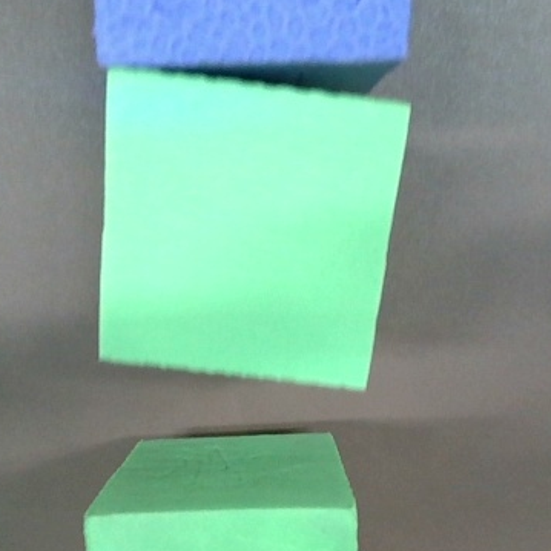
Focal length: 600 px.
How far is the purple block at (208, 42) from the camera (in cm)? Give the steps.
True size ≈ 6.2 cm
Opposite edges: (95, 42), (409, 42)
Size in pixels = 409 - 95 = 314 px
Distance = focal length * true size / size in pixels = 600 * 6.2 / 314 = 11.8 cm
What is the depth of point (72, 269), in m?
0.185
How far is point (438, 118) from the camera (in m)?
0.172
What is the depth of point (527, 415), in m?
0.201
